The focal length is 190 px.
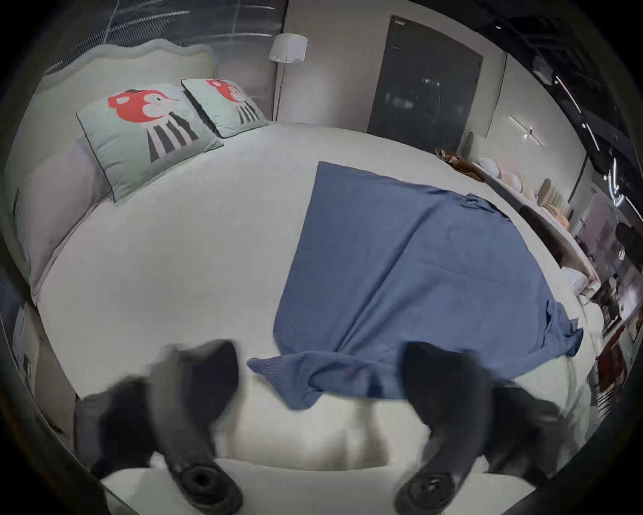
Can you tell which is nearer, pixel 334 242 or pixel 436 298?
pixel 436 298

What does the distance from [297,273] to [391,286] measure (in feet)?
0.34

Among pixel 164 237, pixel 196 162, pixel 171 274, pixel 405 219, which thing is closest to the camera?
pixel 171 274

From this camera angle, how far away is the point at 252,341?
0.14 m

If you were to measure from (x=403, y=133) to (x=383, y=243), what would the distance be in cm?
289.2

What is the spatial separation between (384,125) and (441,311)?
9.505ft

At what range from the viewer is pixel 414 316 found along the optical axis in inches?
6.88

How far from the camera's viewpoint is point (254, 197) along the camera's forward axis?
302 millimetres

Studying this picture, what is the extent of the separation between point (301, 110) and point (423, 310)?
2.88m

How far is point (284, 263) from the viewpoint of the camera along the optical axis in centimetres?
21.1

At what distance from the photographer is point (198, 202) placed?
278 mm

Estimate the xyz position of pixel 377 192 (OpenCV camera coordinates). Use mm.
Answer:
(111, -128, 358)

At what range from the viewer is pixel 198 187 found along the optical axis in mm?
315

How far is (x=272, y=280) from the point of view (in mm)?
192

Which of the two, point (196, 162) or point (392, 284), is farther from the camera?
point (196, 162)

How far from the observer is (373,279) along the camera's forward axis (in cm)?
20.2

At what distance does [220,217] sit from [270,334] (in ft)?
0.63

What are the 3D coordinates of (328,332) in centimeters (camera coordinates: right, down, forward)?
(0.6, 6.6, 15.7)

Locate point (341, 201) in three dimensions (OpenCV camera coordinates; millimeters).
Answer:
(34, -96, 318)

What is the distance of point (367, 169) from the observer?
1.559 feet

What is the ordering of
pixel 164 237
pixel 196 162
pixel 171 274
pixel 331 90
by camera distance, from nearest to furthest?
pixel 171 274 < pixel 164 237 < pixel 196 162 < pixel 331 90

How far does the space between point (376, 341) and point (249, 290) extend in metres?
0.13

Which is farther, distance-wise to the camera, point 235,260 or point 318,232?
point 318,232
